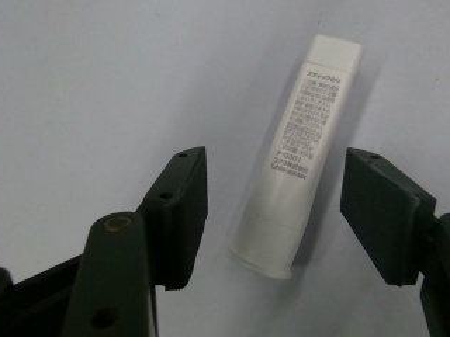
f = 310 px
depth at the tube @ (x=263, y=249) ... 4 in.
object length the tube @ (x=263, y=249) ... 3 in.
